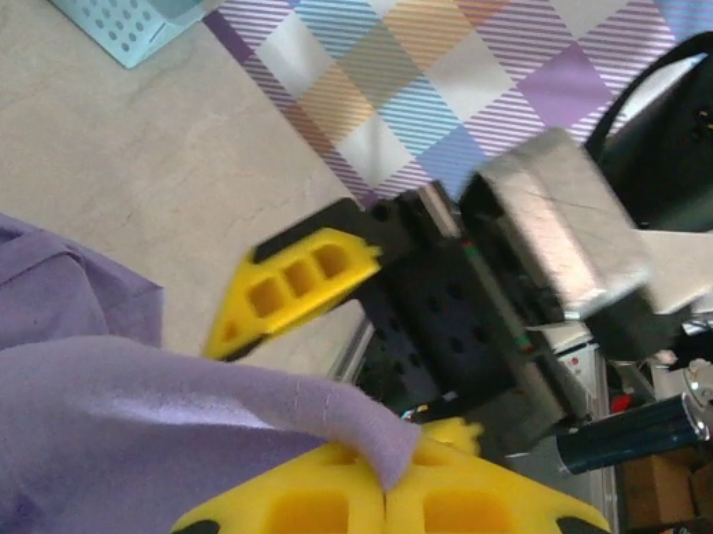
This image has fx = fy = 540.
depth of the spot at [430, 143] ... 76.5 centimetres
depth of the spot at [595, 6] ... 60.9 centimetres
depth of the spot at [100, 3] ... 51.1 centimetres
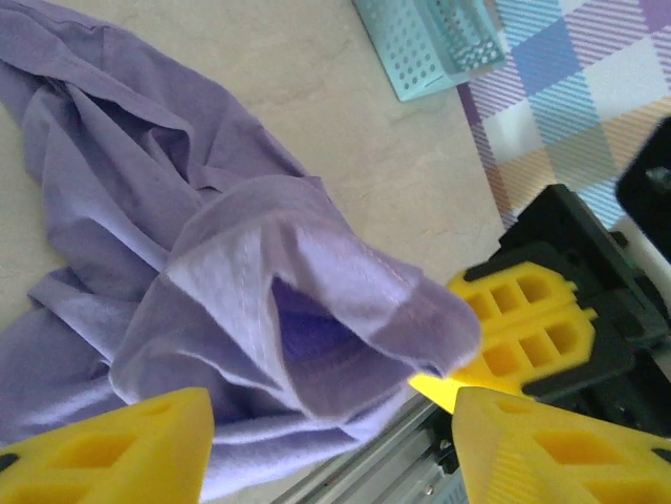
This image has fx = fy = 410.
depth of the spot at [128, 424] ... 7.3 centimetres
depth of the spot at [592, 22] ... 60.9 centimetres
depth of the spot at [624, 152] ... 62.1 centimetres
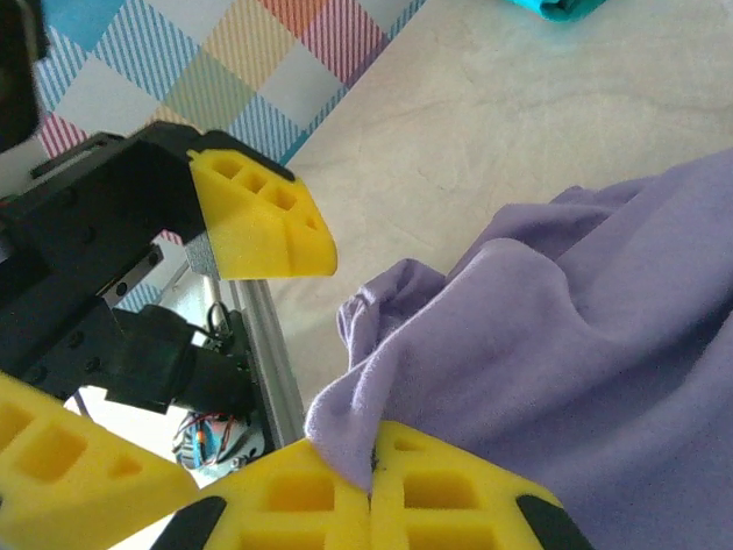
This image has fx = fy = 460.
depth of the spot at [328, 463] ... 7.2 centimetres
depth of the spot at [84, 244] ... 15.3 centimetres
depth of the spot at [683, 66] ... 29.6 centimetres
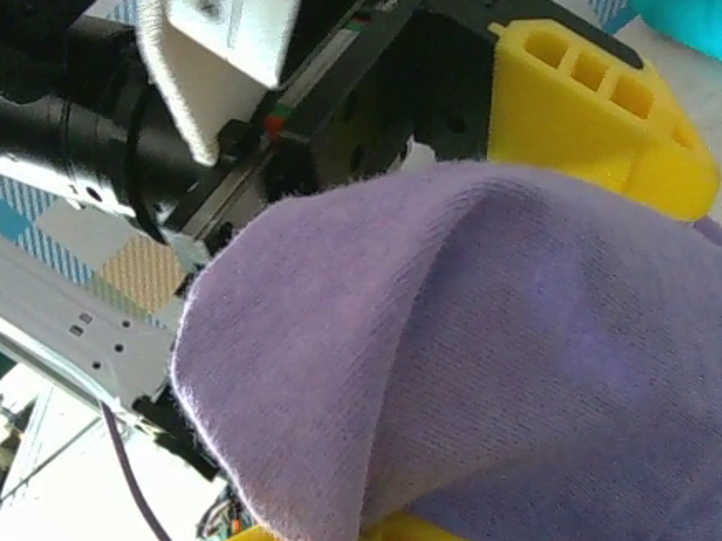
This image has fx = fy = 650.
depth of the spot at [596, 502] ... 9.2 centimetres
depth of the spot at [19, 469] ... 97.2 centimetres
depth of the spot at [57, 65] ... 16.4 centimetres
